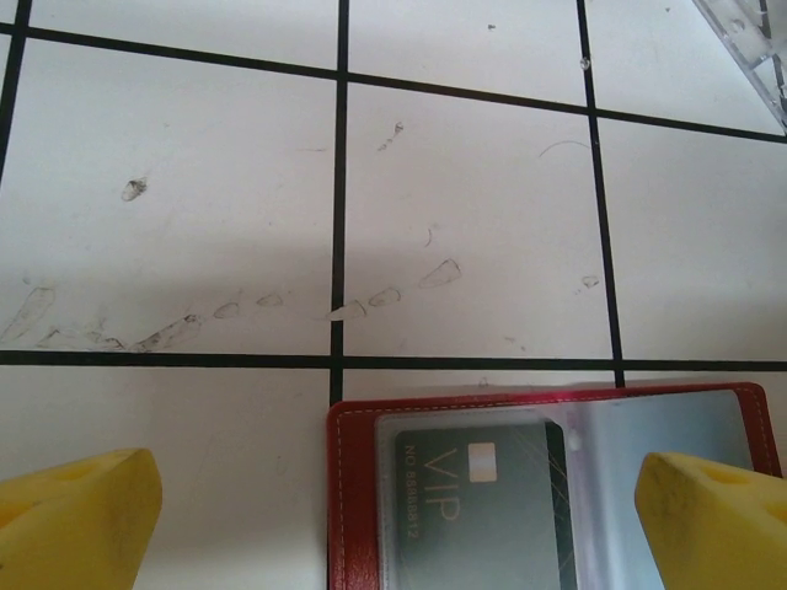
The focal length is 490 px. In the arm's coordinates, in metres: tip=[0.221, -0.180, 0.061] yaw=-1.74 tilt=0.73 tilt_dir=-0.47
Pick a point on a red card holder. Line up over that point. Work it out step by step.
Red card holder: at (353, 570)
Spot straight below the gripper: (354, 454)
Error right in the picture ≈ 0.000 m
Error up in the picture ≈ -0.030 m
Picture right, in the arm's axes = (cos(yaw), sin(yaw)) = (cos(-1.74), sin(-1.74)) = (-0.168, -0.986)
Picture up, in the arm's axes = (-sin(yaw), cos(yaw)) = (0.986, -0.168)
Move = error right × picture right + error up × picture up = 0.000 × (-0.168, -0.986) + (-0.030) × (0.986, -0.168) = (-0.030, 0.005) m
Target = tip + move = (0.221, -0.180) + (-0.030, 0.005) = (0.191, -0.175) m
Length of the move = √((-0.030)² + 0.005²) = 0.030 m
Lined up before moving (within 0.02 m)? 0.030 ≥ 0.02, so no
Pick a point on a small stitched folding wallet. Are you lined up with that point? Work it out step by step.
Small stitched folding wallet: at (504, 492)
Spot straight below the gripper: (354, 454)
Error right in the picture ≈ 0.045 m
Error up in the picture ≈ -0.012 m
Picture right, in the arm's axes = (cos(yaw), sin(yaw)) = (cos(-1.74), sin(-1.74)) = (-0.168, -0.986)
Picture up, in the arm's axes = (-sin(yaw), cos(yaw)) = (0.986, -0.168)
Move = error right × picture right + error up × picture up = 0.045 × (-0.168, -0.986) + (-0.012) × (0.986, -0.168) = (-0.019, -0.042) m
Target = tip + move = (0.221, -0.180) + (-0.019, -0.042) = (0.202, -0.222) m
Length of the move = √((-0.019)² + (-0.042)²) = 0.046 m
Lined up (within 0.02 m)? 0.046 ≥ 0.02, so no
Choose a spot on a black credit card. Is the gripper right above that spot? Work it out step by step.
Black credit card: at (482, 515)
Spot straight below the gripper: (354, 454)
Error right in the picture ≈ 0.038 m
Error up in the picture ≈ -0.018 m
Picture right, in the arm's axes = (cos(yaw), sin(yaw)) = (cos(-1.74), sin(-1.74)) = (-0.168, -0.986)
Picture up, in the arm's axes = (-sin(yaw), cos(yaw)) = (0.986, -0.168)
Move = error right × picture right + error up × picture up = 0.038 × (-0.168, -0.986) + (-0.018) × (0.986, -0.168) = (-0.024, -0.034) m
Target = tip + move = (0.221, -0.180) + (-0.024, -0.034) = (0.197, -0.214) m
Length of the move = √((-0.024)² + (-0.034)²) = 0.042 m
Lined up (within 0.02 m)? 0.042 ≥ 0.02, so no
